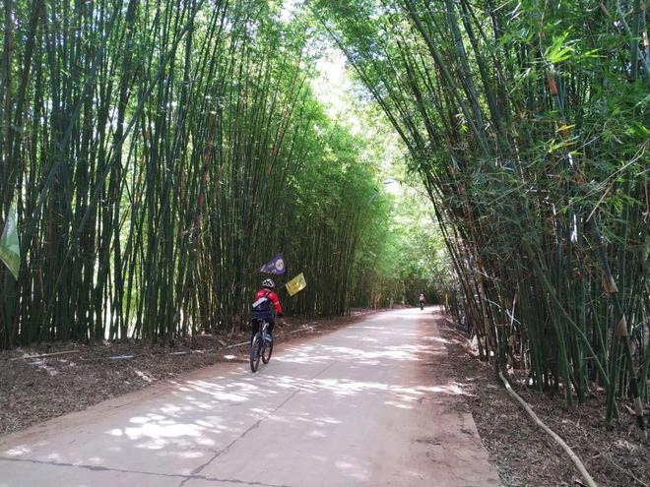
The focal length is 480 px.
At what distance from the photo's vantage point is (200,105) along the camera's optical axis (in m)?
6.15

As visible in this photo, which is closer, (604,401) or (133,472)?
(133,472)

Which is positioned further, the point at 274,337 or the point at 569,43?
the point at 274,337

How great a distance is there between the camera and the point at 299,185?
1027 centimetres

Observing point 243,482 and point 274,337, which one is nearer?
point 243,482

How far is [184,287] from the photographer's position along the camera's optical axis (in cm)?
675

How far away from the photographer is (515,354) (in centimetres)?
550

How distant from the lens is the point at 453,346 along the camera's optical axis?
28.5 feet

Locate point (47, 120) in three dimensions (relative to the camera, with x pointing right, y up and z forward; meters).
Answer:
(-2.95, 1.31, 5.13)

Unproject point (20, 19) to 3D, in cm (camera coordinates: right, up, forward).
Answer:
(-260, 191, 411)

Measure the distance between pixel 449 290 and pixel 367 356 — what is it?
430 inches

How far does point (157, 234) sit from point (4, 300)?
168 cm

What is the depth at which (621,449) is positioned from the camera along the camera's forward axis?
3055 millimetres

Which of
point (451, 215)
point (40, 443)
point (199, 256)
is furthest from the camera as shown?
point (199, 256)

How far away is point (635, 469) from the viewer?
279 centimetres

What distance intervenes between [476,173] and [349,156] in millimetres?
8325

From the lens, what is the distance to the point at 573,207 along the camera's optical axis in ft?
9.75

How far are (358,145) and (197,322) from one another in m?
5.64

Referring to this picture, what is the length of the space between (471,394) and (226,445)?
8.50 feet

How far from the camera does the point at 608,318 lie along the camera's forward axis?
3.60 meters

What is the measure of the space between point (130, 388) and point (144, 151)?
2914 mm

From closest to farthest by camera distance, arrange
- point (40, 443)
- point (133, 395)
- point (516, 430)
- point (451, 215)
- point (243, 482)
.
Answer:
point (243, 482)
point (40, 443)
point (516, 430)
point (133, 395)
point (451, 215)

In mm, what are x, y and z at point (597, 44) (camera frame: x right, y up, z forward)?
(1328, 970, 2352)
